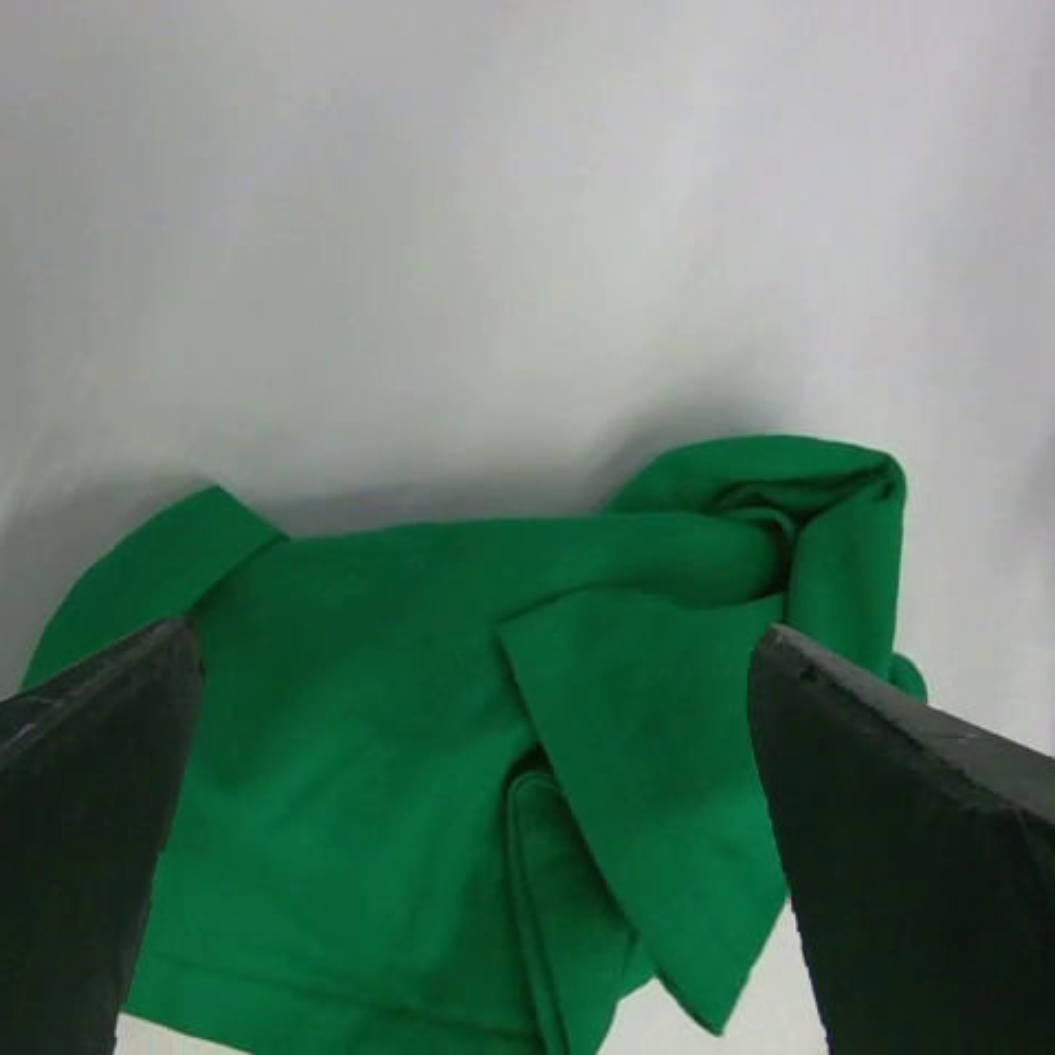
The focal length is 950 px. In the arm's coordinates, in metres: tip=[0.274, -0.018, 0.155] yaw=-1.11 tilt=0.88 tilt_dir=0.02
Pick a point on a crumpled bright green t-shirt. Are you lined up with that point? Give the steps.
Crumpled bright green t-shirt: pixel (396, 746)
Where the gripper would land if lowered straight down: (262, 559)
Gap right in the image: about 0.028 m
Gap up in the image: about -0.047 m
Image right, in the arm's axes = (cos(yaw), sin(yaw)) = (cos(-1.11), sin(-1.11)) = (0.445, -0.896)
Image up, in the arm's axes = (-sin(yaw), cos(yaw)) = (0.896, 0.445)
Move = gap right * image right + gap up * image up = 0.028 * (0.445, -0.896) + (-0.047) * (0.896, 0.445) = (-0.030, -0.046) m
Target = tip + move = (0.274, -0.018) + (-0.030, -0.046) = (0.244, -0.064) m
Length of the move = sqrt((-0.030)^2 + (-0.046)^2) = 0.055 m
Lined up (within 0.02 m)? 0.055 >= 0.02, so no
